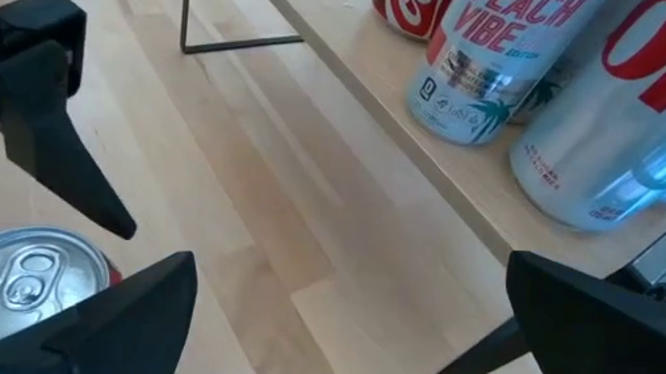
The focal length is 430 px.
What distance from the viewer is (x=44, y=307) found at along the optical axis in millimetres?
135

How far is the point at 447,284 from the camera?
1.171ft

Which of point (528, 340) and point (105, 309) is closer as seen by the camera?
point (105, 309)

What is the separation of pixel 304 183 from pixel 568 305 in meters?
0.305

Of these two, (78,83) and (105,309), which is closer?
(105,309)

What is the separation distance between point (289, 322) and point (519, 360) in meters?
0.184

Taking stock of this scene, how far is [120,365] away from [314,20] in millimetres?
252

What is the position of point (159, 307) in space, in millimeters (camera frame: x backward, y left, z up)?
(-81, 34, -24)

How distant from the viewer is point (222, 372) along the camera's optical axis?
256 mm

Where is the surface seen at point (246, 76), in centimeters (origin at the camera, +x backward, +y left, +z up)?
(-45.5, 9.3, 11.8)

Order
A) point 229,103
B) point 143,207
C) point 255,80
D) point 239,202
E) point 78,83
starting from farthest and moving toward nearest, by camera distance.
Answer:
point 255,80 > point 229,103 > point 239,202 > point 143,207 > point 78,83

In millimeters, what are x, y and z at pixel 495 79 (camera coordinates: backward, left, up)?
(-202, -75, 50)

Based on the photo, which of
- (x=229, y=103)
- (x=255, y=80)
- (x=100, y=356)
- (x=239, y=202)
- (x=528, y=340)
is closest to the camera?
(x=100, y=356)

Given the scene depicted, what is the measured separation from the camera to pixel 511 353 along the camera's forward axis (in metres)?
0.216

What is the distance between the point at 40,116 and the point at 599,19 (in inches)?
9.65

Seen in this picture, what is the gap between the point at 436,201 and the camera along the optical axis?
419 millimetres

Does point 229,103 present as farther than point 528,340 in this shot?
Yes

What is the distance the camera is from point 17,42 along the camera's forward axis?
0.162 metres

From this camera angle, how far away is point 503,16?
0.608ft

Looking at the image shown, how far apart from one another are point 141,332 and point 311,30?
233 mm

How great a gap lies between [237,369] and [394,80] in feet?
0.665

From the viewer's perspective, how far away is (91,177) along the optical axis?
0.163 m

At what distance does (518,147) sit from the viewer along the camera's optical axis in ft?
0.728
